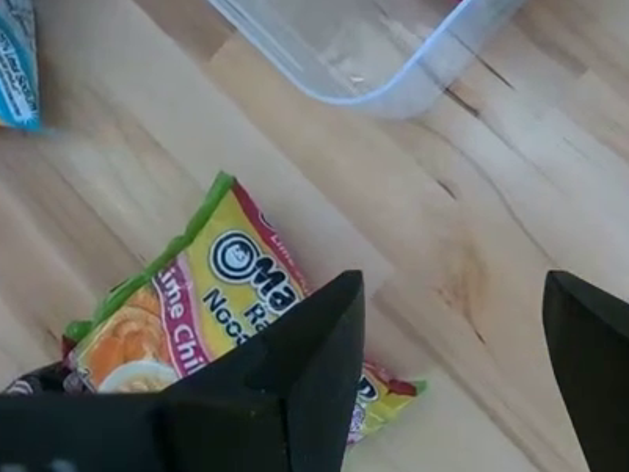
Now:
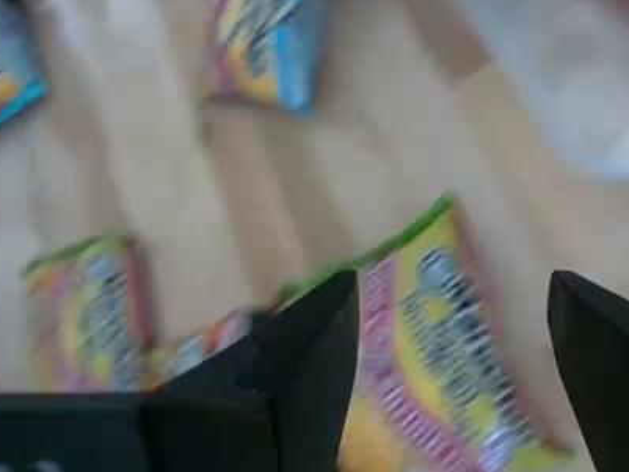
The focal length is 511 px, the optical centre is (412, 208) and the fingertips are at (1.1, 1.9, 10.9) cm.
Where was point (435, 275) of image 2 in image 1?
[232, 261]
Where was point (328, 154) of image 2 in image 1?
[82, 166]
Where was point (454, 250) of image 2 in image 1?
[246, 230]
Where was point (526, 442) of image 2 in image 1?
[371, 397]
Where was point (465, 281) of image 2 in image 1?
[266, 259]
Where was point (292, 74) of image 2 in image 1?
[6, 86]
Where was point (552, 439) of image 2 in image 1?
[396, 385]
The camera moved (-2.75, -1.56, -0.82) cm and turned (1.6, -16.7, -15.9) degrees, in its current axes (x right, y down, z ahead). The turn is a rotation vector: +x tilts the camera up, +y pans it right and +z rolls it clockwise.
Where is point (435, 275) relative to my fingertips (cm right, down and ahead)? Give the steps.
Match in image 1: (232, 261)
Lens distortion: small
With the camera's turn undone = (232, 261) rotated by (-1.6, 16.7, 15.9) degrees = (377, 243)
Shift in x = 377 - 435 = -58 px
Pixels from centre = 377 - 412 = -35 px
Depth = (focal length * move right - pixels from centre * move ahead) / shift = (511 * (-2.75) - (-35) * (-0.82)) / (-58) = (-1405.25 - 28.7) / (-58) = -1433.95 / (-58) = 24.7 cm
Right of the camera = (x - centre x) * depth / focal length = (435 - 412) * 24.7 / 511 = 1.1 cm
Down from the camera = (y - centre y) * depth / focal length = (275 - 208) * 24.7 / 511 = 3.2 cm
Offset = (right, down, depth) - fingertips = (1.1, 3.2, 24.7) - (1.1, 1.9, 10.9) = (0.0, 1.3, 13.8) cm
Is that point where the fingertips would close? no
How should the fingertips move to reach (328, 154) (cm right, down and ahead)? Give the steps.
Match in image 1: (82, 166)
Lens distortion: small
With the camera's turn undone = (82, 166) rotated by (-1.6, 16.7, 15.9) degrees = (281, 126)
Shift in x = 281 - 328 = -47 px
Pixels from centre = 281 - 412 = -131 px
Depth = (focal length * move right - pixels from centre * move ahead) / shift = (511 * (-2.75) - (-131) * (-0.82)) / (-47) = (-1405.25 - 107.42) / (-47) = -1512.67 / (-47) = 32.2 cm
Right of the camera = (x - centre x) * depth / focal length = (328 - 412) * 32.2 / 511 = -5.3 cm
Down from the camera = (y - centre y) * depth / focal length = (154 - 208) * 32.2 / 511 = -3.4 cm
Offset = (right, down, depth) - fingertips = (-5.3, -3.4, 32.2) - (1.1, 1.9, 10.9) = (-6.4, -5.3, 21.3) cm
Is that point where the fingertips would close? no
